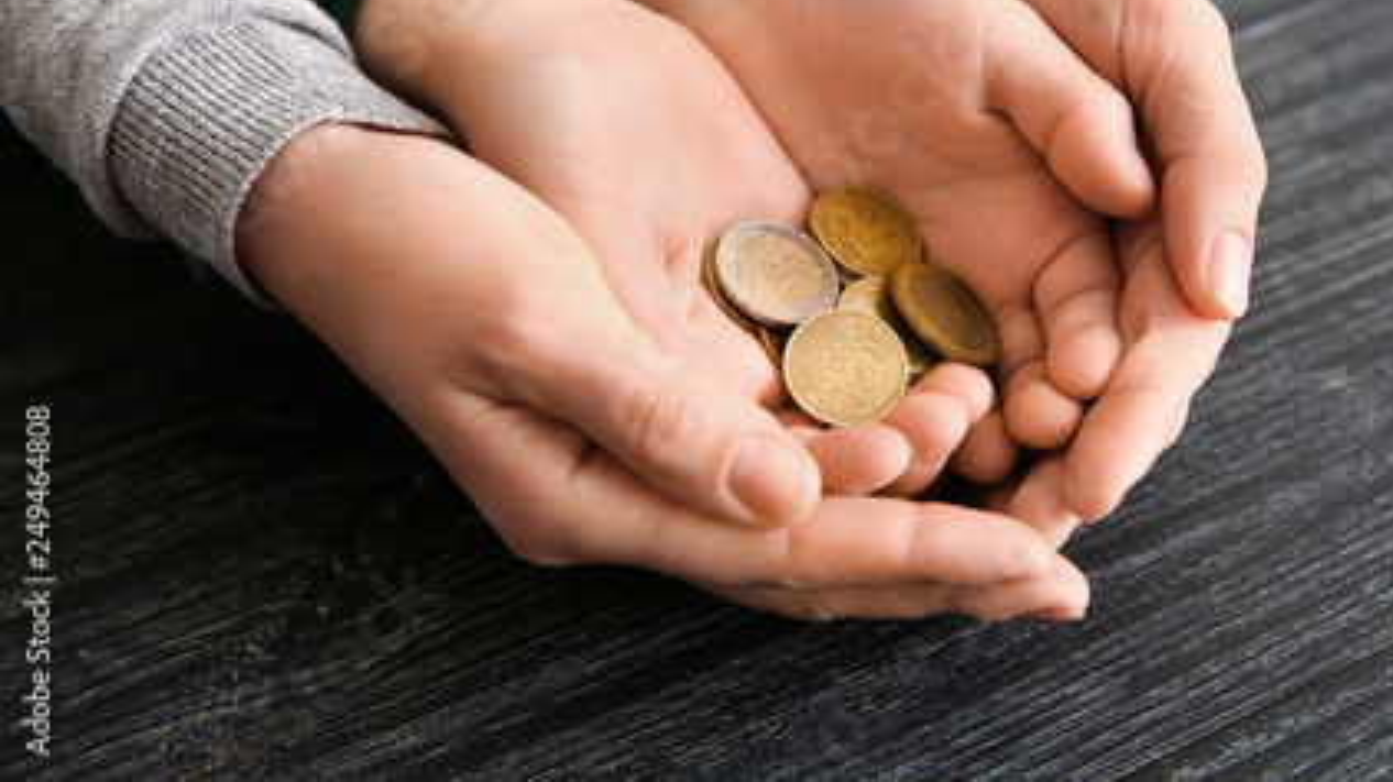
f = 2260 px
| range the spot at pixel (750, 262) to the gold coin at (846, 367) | 33 mm. |
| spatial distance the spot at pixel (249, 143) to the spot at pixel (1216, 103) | 191 mm. |
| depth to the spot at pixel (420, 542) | 457 mm. |
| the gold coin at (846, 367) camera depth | 448 mm. |
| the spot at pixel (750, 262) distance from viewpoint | 465 mm. |
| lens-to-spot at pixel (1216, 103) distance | 449 mm. |
